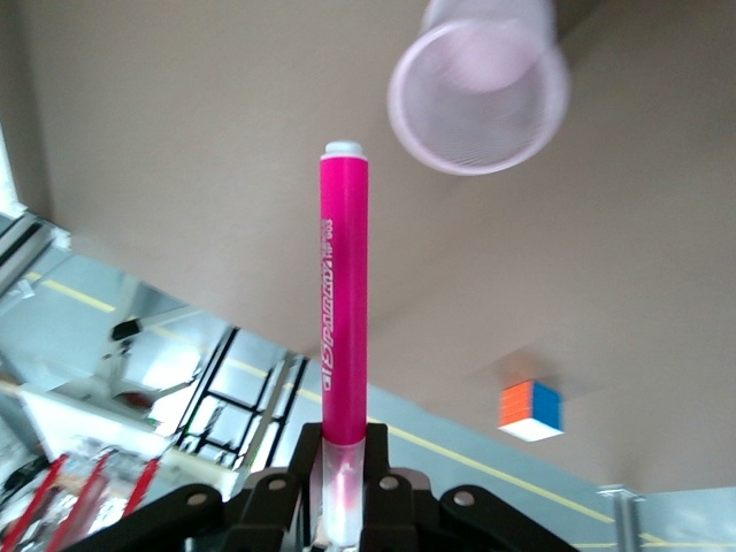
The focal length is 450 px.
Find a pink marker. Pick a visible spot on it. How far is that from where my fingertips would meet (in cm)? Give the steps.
Where the fingertips would meet: pixel (343, 449), depth ≈ 16.4 cm
Pink marker: pixel (343, 166), depth ≈ 12.8 cm
Forward = object depth - fingertip depth = 12.8 - 16.4 = -3.6 cm
Right of the fingertips ≈ 0.2 cm
Down from the fingertips ≈ -9.5 cm
Total distance = √(forward² + right² + down²) = √((-3.6)² + 0.2² + (-9.5)²) = 10.2 cm
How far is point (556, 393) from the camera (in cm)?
65.7
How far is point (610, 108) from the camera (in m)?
0.316
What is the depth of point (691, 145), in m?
0.325
